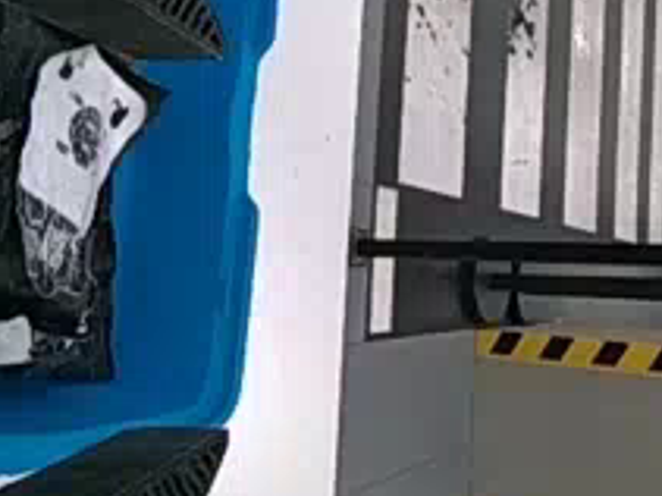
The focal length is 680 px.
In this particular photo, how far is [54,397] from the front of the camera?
34.4 cm

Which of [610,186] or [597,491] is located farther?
[610,186]

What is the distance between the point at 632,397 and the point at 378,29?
1.363 metres

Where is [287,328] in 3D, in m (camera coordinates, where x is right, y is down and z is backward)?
(-0.029, 0.057, -0.502)

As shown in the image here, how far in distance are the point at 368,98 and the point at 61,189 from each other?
1626mm

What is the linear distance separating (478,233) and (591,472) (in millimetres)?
893

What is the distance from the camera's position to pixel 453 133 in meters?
2.216

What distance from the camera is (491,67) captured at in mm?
2436

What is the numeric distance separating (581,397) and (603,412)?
0.283 ft

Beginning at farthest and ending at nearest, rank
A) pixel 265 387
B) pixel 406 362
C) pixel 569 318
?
1. pixel 569 318
2. pixel 406 362
3. pixel 265 387

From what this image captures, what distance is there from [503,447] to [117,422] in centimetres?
217.6

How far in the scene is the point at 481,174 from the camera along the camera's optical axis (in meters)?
2.395

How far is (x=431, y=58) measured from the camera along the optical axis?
209.1cm

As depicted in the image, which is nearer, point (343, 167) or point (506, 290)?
point (343, 167)

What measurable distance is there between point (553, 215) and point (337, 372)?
2.670 metres

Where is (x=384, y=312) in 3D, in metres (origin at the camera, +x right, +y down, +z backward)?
(0.155, 0.180, -1.925)

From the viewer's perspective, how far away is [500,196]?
2.532m

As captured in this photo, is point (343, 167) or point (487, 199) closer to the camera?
point (343, 167)

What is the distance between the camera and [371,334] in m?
1.879

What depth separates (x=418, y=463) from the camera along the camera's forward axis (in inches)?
81.95

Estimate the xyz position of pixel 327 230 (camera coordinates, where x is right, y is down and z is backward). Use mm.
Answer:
(0, -13, -535)

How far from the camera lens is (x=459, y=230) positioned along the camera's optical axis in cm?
227.7

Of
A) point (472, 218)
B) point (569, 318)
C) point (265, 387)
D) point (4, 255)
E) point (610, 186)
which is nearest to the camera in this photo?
point (4, 255)
